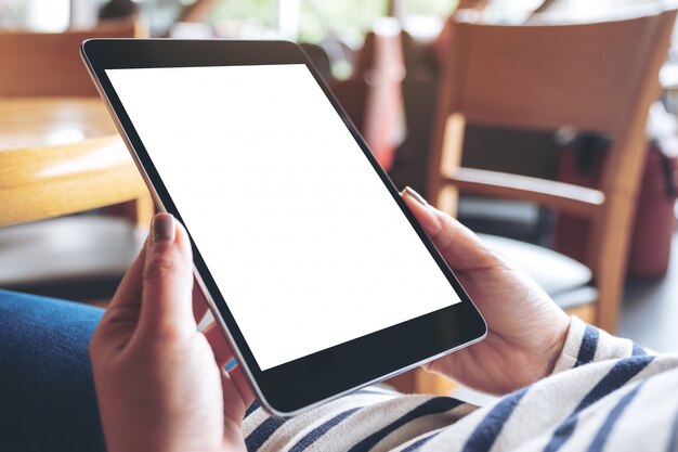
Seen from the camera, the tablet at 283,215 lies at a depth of 0.456 meters.
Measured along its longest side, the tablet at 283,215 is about 0.185 meters.
